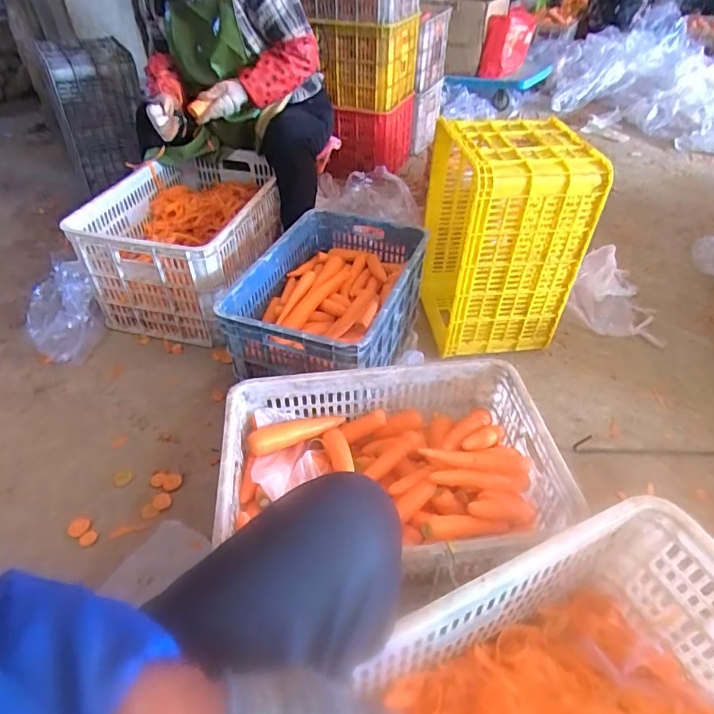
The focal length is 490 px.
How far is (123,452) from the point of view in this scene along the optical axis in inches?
42.97

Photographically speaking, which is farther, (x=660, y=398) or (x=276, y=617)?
(x=660, y=398)

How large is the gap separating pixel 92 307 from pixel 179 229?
34.0 centimetres

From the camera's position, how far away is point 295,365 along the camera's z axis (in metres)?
1.11

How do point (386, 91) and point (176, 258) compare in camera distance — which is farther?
point (386, 91)

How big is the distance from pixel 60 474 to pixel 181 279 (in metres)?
0.52

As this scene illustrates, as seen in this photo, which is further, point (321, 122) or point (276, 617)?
point (321, 122)

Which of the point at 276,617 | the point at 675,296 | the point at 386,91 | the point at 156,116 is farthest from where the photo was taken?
the point at 386,91

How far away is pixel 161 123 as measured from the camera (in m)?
1.33

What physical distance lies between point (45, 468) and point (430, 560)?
872mm

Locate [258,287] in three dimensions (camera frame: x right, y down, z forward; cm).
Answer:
(-24.1, -16.8, 118.3)

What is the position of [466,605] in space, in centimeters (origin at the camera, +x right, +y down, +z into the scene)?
(12.8, 29.0, 56.7)

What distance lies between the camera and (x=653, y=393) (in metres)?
1.25

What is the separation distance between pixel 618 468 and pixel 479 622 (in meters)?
0.64

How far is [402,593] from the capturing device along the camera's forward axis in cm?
71.9

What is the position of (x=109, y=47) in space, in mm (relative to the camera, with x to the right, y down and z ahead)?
(-920, -1151, 1809)

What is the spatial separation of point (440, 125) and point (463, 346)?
1.837ft

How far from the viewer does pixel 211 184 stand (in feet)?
5.36

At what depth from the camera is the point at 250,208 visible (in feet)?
4.24

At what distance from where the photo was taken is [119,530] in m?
0.96

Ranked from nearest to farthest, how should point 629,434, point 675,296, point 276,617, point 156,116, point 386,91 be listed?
point 276,617 → point 629,434 → point 156,116 → point 675,296 → point 386,91

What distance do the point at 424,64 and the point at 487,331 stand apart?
142.1 centimetres

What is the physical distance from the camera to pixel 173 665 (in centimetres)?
30.7
